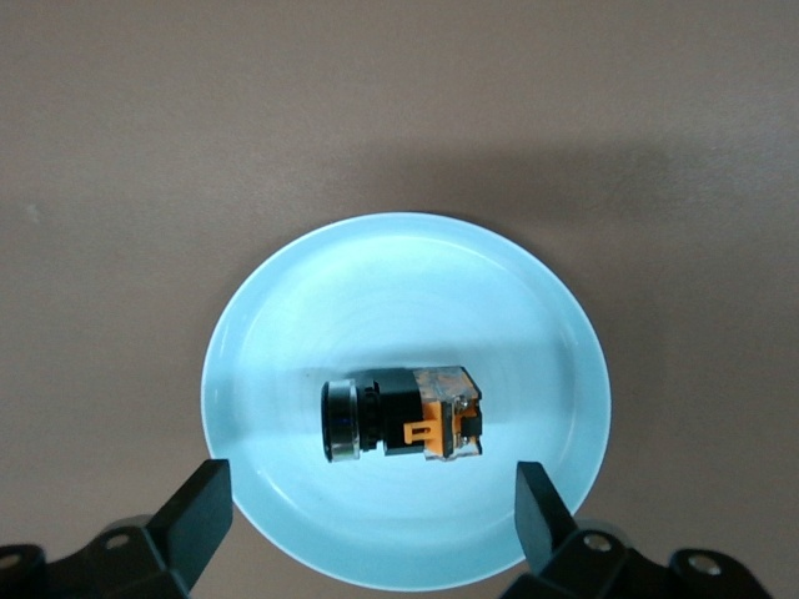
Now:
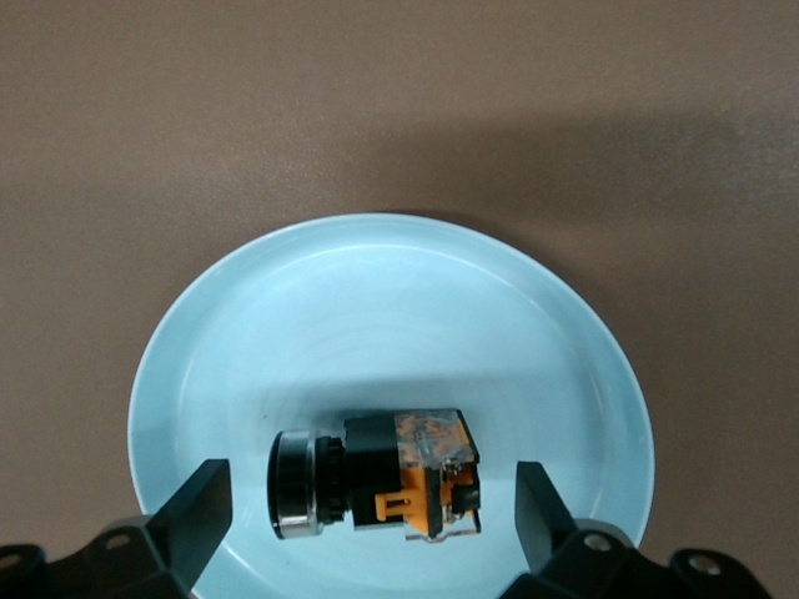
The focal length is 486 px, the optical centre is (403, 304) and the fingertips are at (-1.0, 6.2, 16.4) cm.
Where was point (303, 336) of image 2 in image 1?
[341, 309]
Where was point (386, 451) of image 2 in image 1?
[410, 392]
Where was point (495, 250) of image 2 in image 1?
[493, 241]
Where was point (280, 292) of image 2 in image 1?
[323, 275]
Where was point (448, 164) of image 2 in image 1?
[456, 176]
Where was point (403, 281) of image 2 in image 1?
[421, 265]
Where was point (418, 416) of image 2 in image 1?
[432, 371]
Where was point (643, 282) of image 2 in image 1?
[602, 267]
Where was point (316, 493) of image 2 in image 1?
[358, 425]
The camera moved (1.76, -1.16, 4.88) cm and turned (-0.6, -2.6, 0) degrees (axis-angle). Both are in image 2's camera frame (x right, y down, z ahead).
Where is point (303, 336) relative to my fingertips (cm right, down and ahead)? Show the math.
In image 1: (341, 309)
Lens distortion: small
Without the rotation = (341, 309) rotated by (0.6, 2.6, 0) degrees = (363, 304)
Shift in x = 363 - 303 = 60 px
Pixels from centre = 363 - 403 = -40 px
Depth = (focal length × move right - pixels from centre × move ahead) / shift = (486 × 1.76 - (-40) × 4.88) / 60 = (855.36 - (-195.2)) / 60 = 1050.56 / 60 = 17.5 cm
Right of the camera = (x - centre x) × depth / focal length = (303 - 403) × 17.5 / 486 = -3.6 cm
Down from the camera = (y - centre y) × depth / focal length = (336 - 304) × 17.5 / 486 = 1.2 cm
Offset = (right, down, depth) - fingertips = (-3.6, 1.2, 17.5) - (-1.0, 6.2, 16.4) = (-2.6, -5.0, 1.1) cm
Would the fingertips close on that exact spot? no
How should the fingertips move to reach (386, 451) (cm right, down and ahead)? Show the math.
In image 1: (410, 392)
Lens distortion: small
Without the rotation = (410, 392) rotated by (0.6, 2.6, 0) degrees = (432, 387)
Shift in y = 387 - 451 = -64 px
Pixels from centre = 387 - 304 = 83 px
Depth = (focal length × move down - pixels from centre × move ahead) / shift = (486 × (-1.16) - 83 × 4.88) / (-64) = (-563.76 - 405.04) / (-64) = -968.8 / (-64) = 15.1 cm
Right of the camera = (x - centre x) × depth / focal length = (386 - 403) × 15.1 / 486 = -0.5 cm
Down from the camera = (y - centre y) × depth / focal length = (451 - 304) × 15.1 / 486 = 4.6 cm
Offset = (right, down, depth) - fingertips = (-0.5, 4.6, 15.1) - (-1.0, 6.2, 16.4) = (0.5, -1.6, -1.3) cm
Would the fingertips close on that exact spot? maybe
